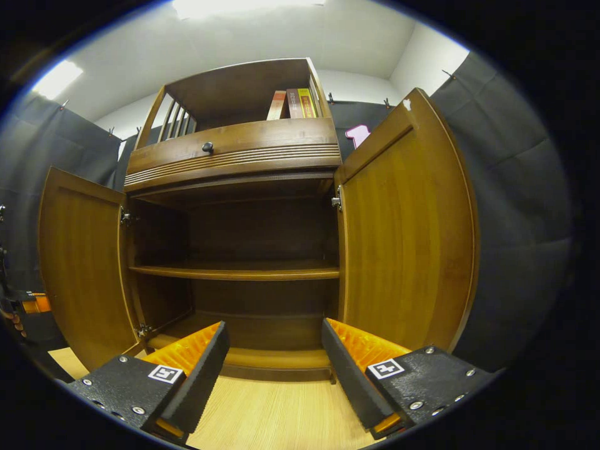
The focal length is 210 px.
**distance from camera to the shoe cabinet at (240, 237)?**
The depth is 30.4 in.

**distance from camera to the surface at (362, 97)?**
The depth is 45.0 in.

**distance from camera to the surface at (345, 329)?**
The depth is 4.8 in.

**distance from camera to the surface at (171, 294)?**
The depth is 23.7 in.

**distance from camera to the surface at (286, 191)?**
The depth is 21.7 in.

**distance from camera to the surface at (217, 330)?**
The depth is 4.6 in.

